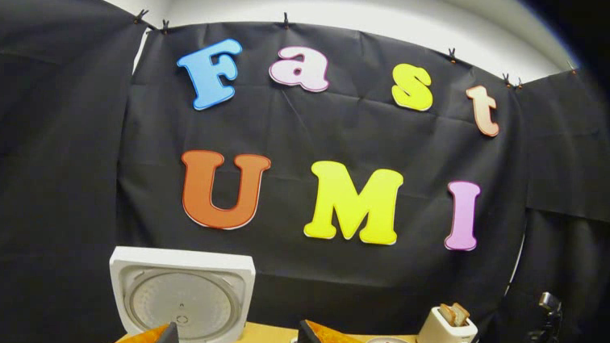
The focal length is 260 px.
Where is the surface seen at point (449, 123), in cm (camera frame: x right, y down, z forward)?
(57.6, -23.7, 89.3)

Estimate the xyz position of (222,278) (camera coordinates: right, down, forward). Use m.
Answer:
(-0.116, 0.176, 0.327)

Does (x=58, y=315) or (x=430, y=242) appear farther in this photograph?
(x=430, y=242)

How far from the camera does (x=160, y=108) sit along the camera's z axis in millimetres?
836

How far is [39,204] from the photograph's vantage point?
0.42m

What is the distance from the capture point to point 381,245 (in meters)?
0.83

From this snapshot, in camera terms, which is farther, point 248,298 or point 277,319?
point 277,319

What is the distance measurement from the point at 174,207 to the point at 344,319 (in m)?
0.77

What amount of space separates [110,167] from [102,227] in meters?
0.24

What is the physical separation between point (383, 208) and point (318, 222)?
0.23 m

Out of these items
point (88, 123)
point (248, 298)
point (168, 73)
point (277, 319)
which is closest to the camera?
point (248, 298)

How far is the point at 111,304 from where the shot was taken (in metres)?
0.61

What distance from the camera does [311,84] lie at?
892mm

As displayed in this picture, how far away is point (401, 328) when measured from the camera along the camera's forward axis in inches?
30.89

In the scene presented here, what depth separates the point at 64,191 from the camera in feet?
1.68

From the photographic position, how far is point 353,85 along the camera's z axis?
0.90 metres

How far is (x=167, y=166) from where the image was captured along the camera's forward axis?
81.7 centimetres

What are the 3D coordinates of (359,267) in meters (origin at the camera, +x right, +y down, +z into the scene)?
(0.199, 0.358, 0.811)

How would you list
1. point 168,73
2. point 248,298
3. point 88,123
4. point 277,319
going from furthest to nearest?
point 168,73 > point 277,319 > point 88,123 > point 248,298

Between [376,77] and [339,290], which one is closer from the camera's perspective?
[339,290]

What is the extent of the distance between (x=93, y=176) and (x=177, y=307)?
63.3 centimetres

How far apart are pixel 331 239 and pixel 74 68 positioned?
3.563 ft

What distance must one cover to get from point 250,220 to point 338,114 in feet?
1.68
